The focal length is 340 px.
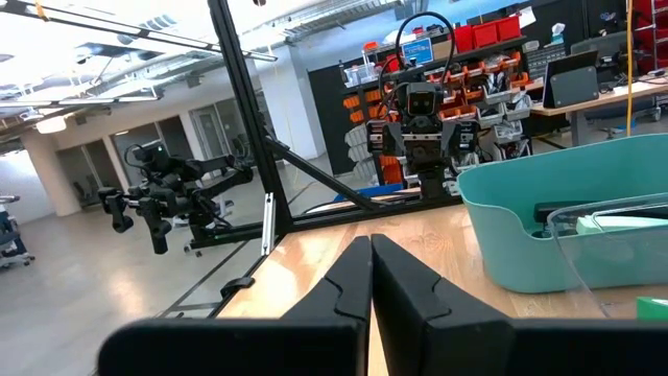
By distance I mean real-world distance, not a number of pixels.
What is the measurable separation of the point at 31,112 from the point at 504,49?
18.756ft

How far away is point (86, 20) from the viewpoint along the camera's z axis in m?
3.169

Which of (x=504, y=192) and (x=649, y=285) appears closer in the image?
(x=649, y=285)

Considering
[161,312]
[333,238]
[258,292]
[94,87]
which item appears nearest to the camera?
[258,292]

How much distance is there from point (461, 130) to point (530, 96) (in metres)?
2.216

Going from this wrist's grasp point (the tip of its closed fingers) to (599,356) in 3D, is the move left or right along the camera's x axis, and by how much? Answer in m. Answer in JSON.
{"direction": "right", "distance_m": 0.017}

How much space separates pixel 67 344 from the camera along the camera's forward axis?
2.279 m

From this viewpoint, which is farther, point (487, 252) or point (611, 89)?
point (611, 89)

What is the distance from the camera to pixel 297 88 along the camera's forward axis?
4839 mm

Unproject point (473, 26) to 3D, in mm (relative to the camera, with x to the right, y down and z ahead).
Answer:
(879, -1038, 2127)

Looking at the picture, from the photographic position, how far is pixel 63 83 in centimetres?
439.2

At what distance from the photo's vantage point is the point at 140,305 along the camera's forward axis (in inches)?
102.32

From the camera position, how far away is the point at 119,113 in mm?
4831

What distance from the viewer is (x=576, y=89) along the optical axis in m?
1.992

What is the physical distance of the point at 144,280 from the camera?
3.101m

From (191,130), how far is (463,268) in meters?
5.069

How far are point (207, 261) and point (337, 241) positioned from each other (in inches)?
112.09

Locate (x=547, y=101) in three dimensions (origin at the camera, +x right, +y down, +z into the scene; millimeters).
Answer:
(1328, -550, 2088)

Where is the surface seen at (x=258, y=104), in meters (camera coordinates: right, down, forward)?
(-0.173, -0.191, 0.759)

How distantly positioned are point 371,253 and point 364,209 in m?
0.693

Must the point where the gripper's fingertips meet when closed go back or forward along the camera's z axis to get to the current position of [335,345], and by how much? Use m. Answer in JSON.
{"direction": "back", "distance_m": 0.074}

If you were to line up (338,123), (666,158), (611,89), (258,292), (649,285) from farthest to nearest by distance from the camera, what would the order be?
(338,123), (611,89), (258,292), (666,158), (649,285)

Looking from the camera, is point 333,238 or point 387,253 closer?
point 387,253

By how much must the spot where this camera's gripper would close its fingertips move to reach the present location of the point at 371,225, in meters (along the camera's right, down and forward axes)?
(0.068, 0.059, 0.629)

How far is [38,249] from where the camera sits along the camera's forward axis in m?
4.857

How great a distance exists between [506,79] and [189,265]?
3.066 meters

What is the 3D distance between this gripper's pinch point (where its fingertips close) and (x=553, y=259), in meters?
0.333
